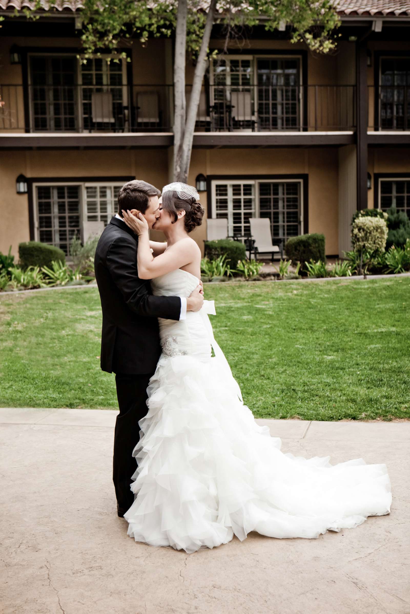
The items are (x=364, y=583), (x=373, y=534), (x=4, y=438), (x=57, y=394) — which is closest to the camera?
(x=364, y=583)

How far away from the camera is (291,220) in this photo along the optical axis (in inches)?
675

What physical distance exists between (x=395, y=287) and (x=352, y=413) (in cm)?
566

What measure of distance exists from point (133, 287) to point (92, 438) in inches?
76.8

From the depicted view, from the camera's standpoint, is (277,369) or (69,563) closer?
(69,563)

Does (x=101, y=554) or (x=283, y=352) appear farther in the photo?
(x=283, y=352)

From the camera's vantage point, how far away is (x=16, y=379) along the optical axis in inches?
263

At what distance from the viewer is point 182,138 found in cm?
1286

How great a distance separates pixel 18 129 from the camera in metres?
15.7

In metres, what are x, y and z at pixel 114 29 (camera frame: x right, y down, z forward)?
(-1.74, -5.35, 12.33)

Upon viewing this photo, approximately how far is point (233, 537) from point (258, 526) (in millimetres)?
144

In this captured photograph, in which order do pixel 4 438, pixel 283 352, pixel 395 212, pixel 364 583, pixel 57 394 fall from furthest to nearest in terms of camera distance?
pixel 395 212 > pixel 283 352 > pixel 57 394 > pixel 4 438 > pixel 364 583

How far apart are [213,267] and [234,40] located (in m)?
7.01

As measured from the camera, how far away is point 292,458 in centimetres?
394

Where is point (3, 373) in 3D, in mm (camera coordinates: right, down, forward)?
(-2161, 716, 6859)

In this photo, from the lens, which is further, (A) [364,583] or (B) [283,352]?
(B) [283,352]

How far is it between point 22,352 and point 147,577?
5.27 metres

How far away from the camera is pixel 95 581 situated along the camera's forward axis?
9.14ft

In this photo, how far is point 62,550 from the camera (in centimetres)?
309

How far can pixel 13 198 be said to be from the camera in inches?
625

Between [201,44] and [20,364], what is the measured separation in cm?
846

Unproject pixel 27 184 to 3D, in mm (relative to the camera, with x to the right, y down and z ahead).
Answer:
(-4391, -3028, 15828)

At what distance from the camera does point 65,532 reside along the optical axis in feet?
10.8
